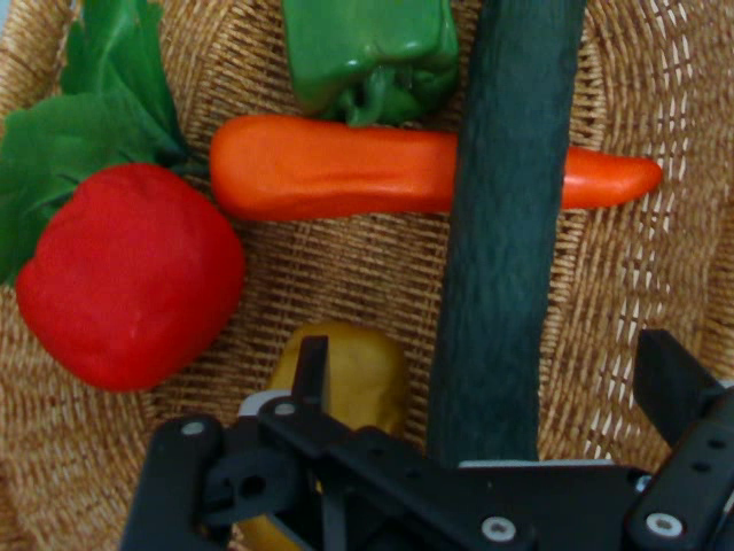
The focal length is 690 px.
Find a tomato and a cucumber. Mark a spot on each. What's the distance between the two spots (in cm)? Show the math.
Tomato: at (126, 276), depth ≈ 23.4 cm
Cucumber: at (505, 231), depth ≈ 22.5 cm
Difference in the image plane ≈ 12.6 cm
Depth difference = 23.4 − 22.5 = 0.9 cm
Distance = √(difference in the image plane² + depth difference²) = √(12.6² + 0.9²) = 12.6 cm
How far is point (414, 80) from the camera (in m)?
0.269
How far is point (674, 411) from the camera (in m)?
0.156
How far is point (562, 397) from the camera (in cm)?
27.9
